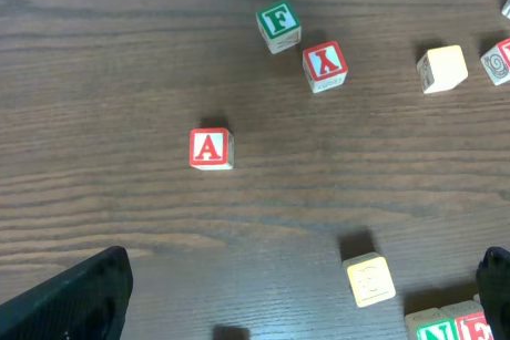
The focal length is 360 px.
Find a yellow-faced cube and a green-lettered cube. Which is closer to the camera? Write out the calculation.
Yellow-faced cube: at (367, 267), depth ≈ 27.2 cm
Green-lettered cube: at (278, 20), depth ≈ 31.1 cm
Depths: 27.2 < 31.1
Closer: yellow-faced cube
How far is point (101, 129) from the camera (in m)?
0.322
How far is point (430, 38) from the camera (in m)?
0.343
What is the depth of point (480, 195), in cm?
31.4
